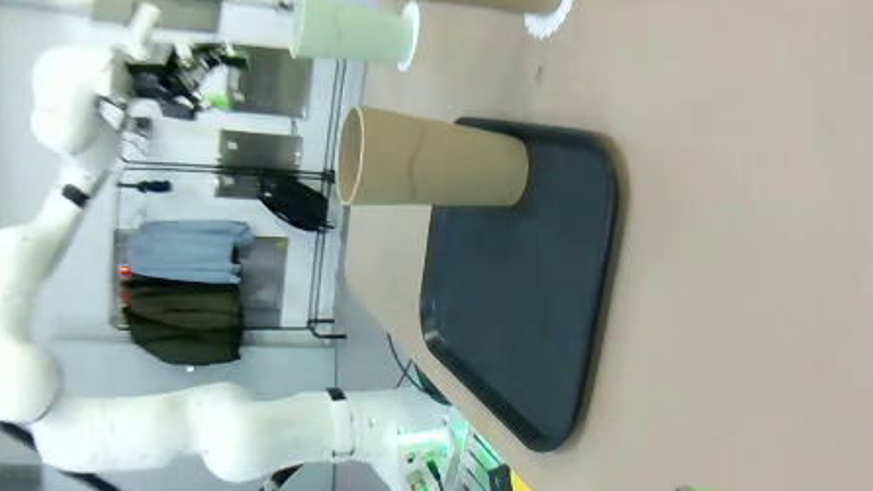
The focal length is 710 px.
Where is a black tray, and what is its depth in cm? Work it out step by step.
Pixel: (513, 284)
Edges: (495, 413), (537, 126)
Size in the image = √((537 − 495)² + (413 − 126)²) = 290 px
True size ≈ 26.2 cm
Depth = focal length × true size ÷ size in the image = 710 × 26.2 ÷ 290 = 64.1 cm
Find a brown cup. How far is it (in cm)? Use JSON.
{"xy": [396, 157], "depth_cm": 55.9}
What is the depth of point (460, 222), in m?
0.749
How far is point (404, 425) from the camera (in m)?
1.079
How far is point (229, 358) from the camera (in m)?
4.138
